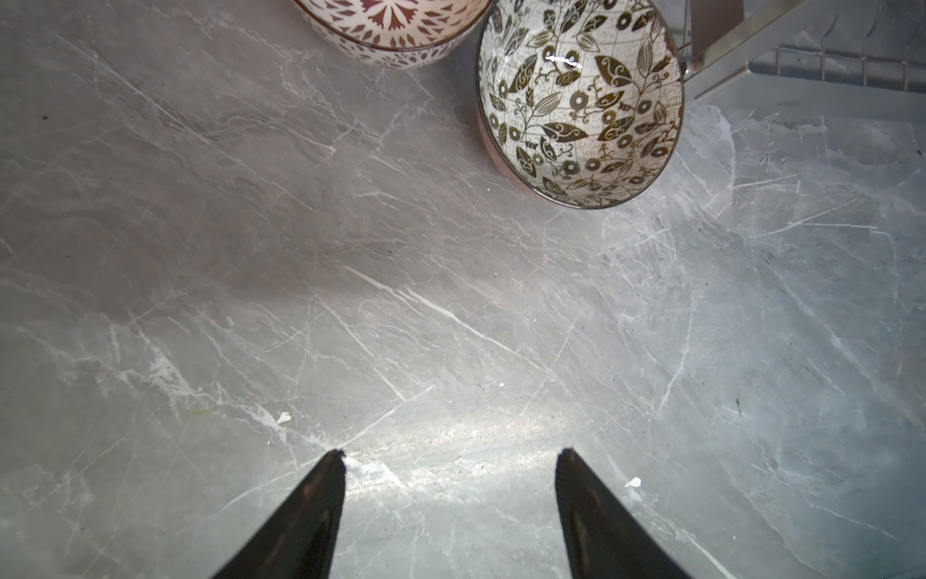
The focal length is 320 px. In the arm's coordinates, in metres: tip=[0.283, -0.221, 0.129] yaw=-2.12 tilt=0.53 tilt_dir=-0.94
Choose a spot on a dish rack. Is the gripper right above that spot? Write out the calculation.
Dish rack: at (837, 73)
Where the gripper would land: (414, 372)
Error right in the picture ≈ 0.232 m
Error up in the picture ≈ 0.164 m
Picture right, in the arm's axes = (cos(yaw), sin(yaw)) = (cos(-2.12), sin(-2.12)) = (-0.522, -0.853)
Picture up, in the arm's axes = (-sin(yaw), cos(yaw)) = (0.853, -0.522)
Move = error right × picture right + error up × picture up = 0.232 × (-0.522, -0.853) + 0.164 × (0.853, -0.522) = (0.019, -0.284) m
Target = tip + move = (0.283, -0.221) + (0.019, -0.284) = (0.302, -0.505) m
Length of the move = √(0.019² + (-0.284)²) = 0.285 m
Lined up (within 0.02 m)? 0.285 ≥ 0.02, so no
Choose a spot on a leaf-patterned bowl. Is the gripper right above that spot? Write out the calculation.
Leaf-patterned bowl: at (577, 67)
Where the gripper would land: (414, 372)
Error right in the picture ≈ 0.100 m
Error up in the picture ≈ 0.182 m
Picture right, in the arm's axes = (cos(yaw), sin(yaw)) = (cos(-2.12), sin(-2.12)) = (-0.522, -0.853)
Picture up, in the arm's axes = (-sin(yaw), cos(yaw)) = (0.853, -0.522)
Move = error right × picture right + error up × picture up = 0.100 × (-0.522, -0.853) + 0.182 × (0.853, -0.522) = (0.103, -0.180) m
Target = tip + move = (0.283, -0.221) + (0.103, -0.180) = (0.386, -0.401) m
Length of the move = √(0.103² + (-0.180)²) = 0.207 m
Lined up (within 0.02 m)? 0.207 ≥ 0.02, so no
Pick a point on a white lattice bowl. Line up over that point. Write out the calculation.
White lattice bowl: at (387, 33)
Where the gripper would land: (414, 372)
Error right in the picture ≈ -0.018 m
Error up in the picture ≈ 0.188 m
Picture right, in the arm's axes = (cos(yaw), sin(yaw)) = (cos(-2.12), sin(-2.12)) = (-0.522, -0.853)
Picture up, in the arm's axes = (-sin(yaw), cos(yaw)) = (0.853, -0.522)
Move = error right × picture right + error up × picture up = -0.018 × (-0.522, -0.853) + 0.188 × (0.853, -0.522) = (0.170, -0.083) m
Target = tip + move = (0.283, -0.221) + (0.170, -0.083) = (0.453, -0.304) m
Length of the move = √(0.170² + (-0.083)²) = 0.189 m
Lined up before moving (within 0.02 m)? 0.189 ≥ 0.02, so no
